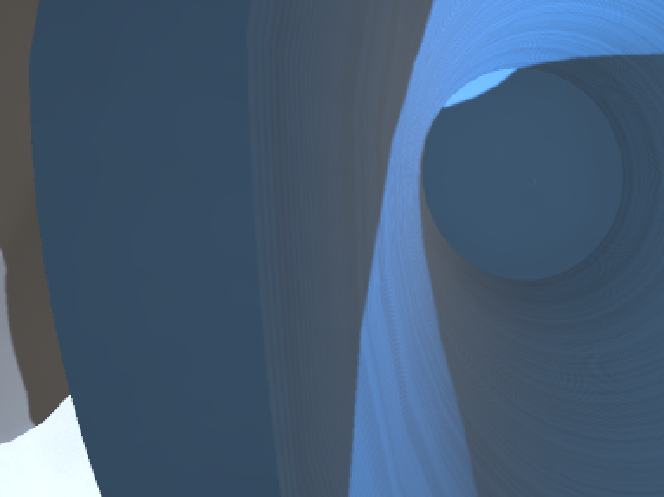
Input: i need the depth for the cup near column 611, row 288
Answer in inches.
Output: The distance from the camera to the cup near column 611, row 288 is 3.5 in.
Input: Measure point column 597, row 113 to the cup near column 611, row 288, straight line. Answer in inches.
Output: The distance of point column 597, row 113 from the cup near column 611, row 288 is about 1.6 in.
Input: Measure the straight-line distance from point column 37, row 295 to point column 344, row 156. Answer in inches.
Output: Point column 344, row 156 lies at a distance from point column 37, row 295 of about 4.9 in.
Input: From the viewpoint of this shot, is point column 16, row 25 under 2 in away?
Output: no
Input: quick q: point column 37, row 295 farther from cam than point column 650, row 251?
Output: yes
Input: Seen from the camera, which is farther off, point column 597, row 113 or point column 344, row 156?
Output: Out of point column 597, row 113 and point column 344, row 156, the one further from the camera is point column 597, row 113.
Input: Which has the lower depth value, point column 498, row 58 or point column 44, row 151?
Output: Out of point column 498, row 58 and point column 44, row 151, closest to the camera is point column 44, row 151.
